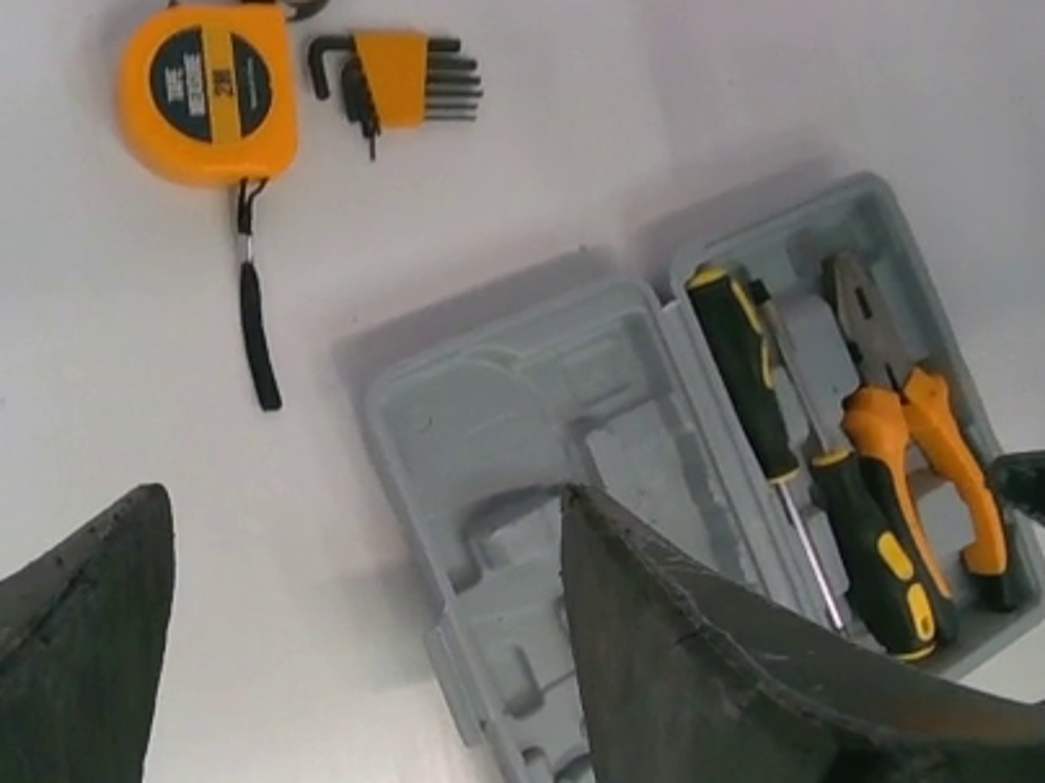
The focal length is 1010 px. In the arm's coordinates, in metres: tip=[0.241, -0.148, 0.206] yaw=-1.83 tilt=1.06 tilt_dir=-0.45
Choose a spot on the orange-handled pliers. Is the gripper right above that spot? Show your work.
Orange-handled pliers: at (898, 409)
Going straight down, the gripper lands at: (192, 530)
Offset right in the image: about 0.273 m
Offset up in the image: about 0.044 m
Image right, in the arm's axes = (cos(yaw), sin(yaw)) = (cos(-1.83), sin(-1.83)) = (-0.256, -0.967)
Image up, in the arm's axes = (-sin(yaw), cos(yaw)) = (0.967, -0.256)
Move = offset right * image right + offset up * image up = 0.273 * (-0.256, -0.967) + 0.044 * (0.967, -0.256) = (-0.027, -0.275) m
Goal = tip + move = (0.241, -0.148) + (-0.027, -0.275) = (0.214, -0.423) m
Distance to move = sqrt((-0.027)^2 + (-0.275)^2) = 0.276 m
Lined up (within 0.02 m)? 0.276 >= 0.02, so no
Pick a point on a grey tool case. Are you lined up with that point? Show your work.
Grey tool case: at (593, 386)
Going straight down, the gripper lands at: (192, 530)
Offset right in the image: about 0.144 m
Offset up in the image: about 0.052 m
Image right, in the arm's axes = (cos(yaw), sin(yaw)) = (cos(-1.83), sin(-1.83)) = (-0.256, -0.967)
Image up, in the arm's axes = (-sin(yaw), cos(yaw)) = (0.967, -0.256)
Move = offset right * image right + offset up * image up = 0.144 * (-0.256, -0.967) + 0.052 * (0.967, -0.256) = (0.013, -0.153) m
Goal = tip + move = (0.241, -0.148) + (0.013, -0.153) = (0.254, -0.301) m
Distance to move = sqrt(0.013^2 + (-0.153)^2) = 0.154 m
Lined up (within 0.02 m)? 0.154 >= 0.02, so no
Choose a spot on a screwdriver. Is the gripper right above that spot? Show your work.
Screwdriver: at (725, 313)
Going straight down, the gripper lands at: (192, 530)
Offset right in the image: about 0.191 m
Offset up in the image: about 0.078 m
Image right, in the arm's axes = (cos(yaw), sin(yaw)) = (cos(-1.83), sin(-1.83)) = (-0.256, -0.967)
Image up, in the arm's axes = (-sin(yaw), cos(yaw)) = (0.967, -0.256)
Move = offset right * image right + offset up * image up = 0.191 * (-0.256, -0.967) + 0.078 * (0.967, -0.256) = (0.027, -0.205) m
Goal = tip + move = (0.241, -0.148) + (0.027, -0.205) = (0.268, -0.353) m
Distance to move = sqrt(0.027^2 + (-0.205)^2) = 0.207 m
Lined up (within 0.02 m)? 0.207 >= 0.02, so no
